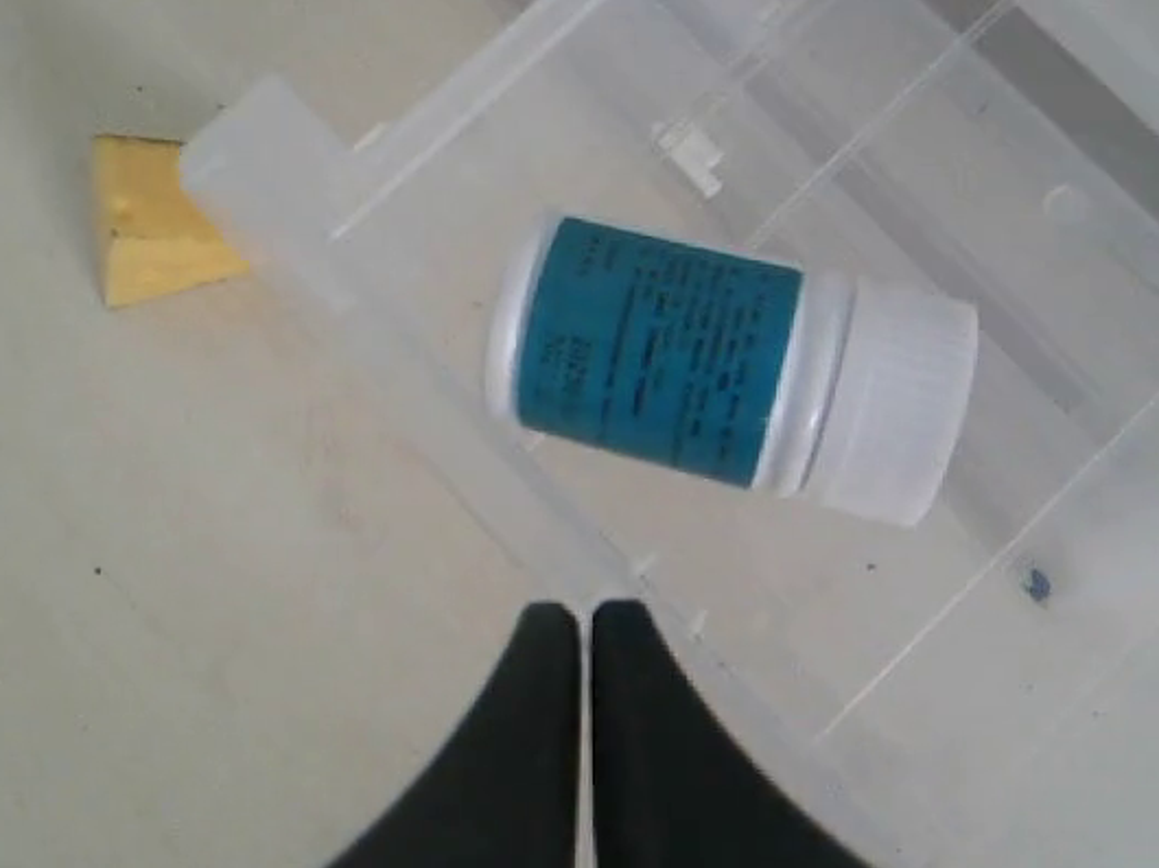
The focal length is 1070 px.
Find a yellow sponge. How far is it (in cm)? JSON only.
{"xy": [151, 217], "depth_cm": 31.7}
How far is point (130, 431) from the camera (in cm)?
33.8
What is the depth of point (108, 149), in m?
0.319
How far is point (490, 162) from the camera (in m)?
0.373
